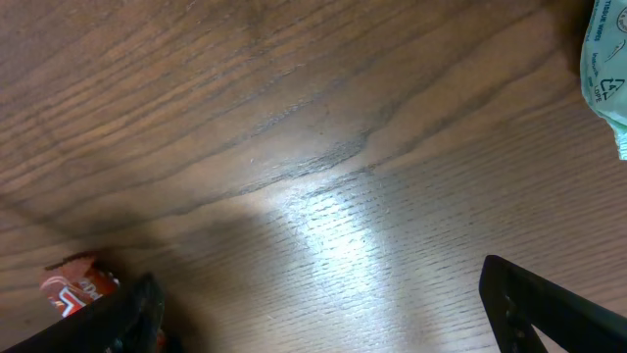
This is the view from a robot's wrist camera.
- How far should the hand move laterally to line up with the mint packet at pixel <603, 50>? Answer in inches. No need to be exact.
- right by 5 in
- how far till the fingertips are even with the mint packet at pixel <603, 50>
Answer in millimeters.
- 77 mm
